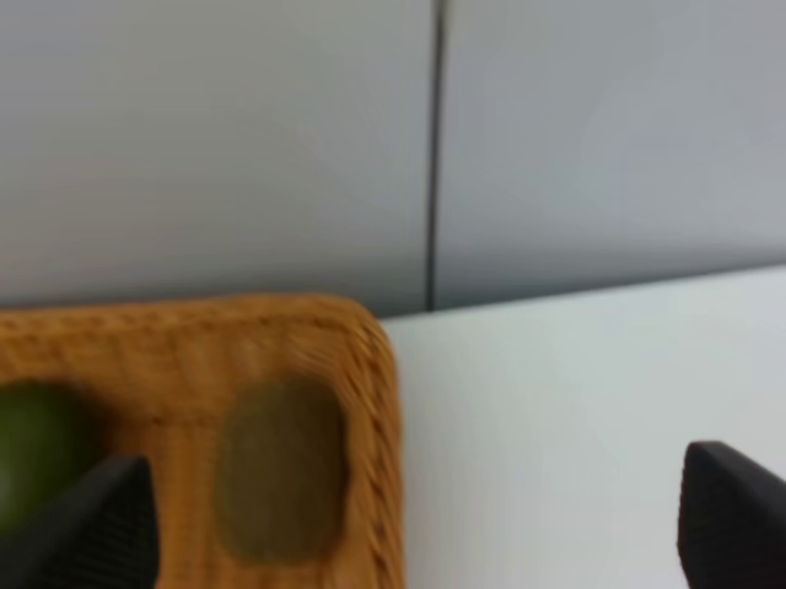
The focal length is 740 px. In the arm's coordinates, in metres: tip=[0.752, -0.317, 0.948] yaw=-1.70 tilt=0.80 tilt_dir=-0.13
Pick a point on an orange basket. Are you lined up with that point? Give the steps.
Orange basket: at (369, 368)
Going straight down, the gripper lands at: (404, 562)
Gap right in the picture: about -0.014 m
Gap up in the picture: about 0.077 m
Picture right, in the arm's axes = (cos(yaw), sin(yaw)) = (cos(-1.70), sin(-1.70)) = (-0.129, -0.992)
Picture up, in the arm's axes = (-sin(yaw), cos(yaw)) = (0.992, -0.129)
Move = gap right * picture right + gap up * picture up = -0.014 * (-0.129, -0.992) + 0.077 * (0.992, -0.129) = (0.078, 0.004) m
Goal = tip + move = (0.752, -0.317) + (0.078, 0.004) = (0.830, -0.313) m
Length of the move = sqrt(0.078^2 + 0.004^2) = 0.078 m
Lined up (within 0.02 m)? 0.078 >= 0.02, so no
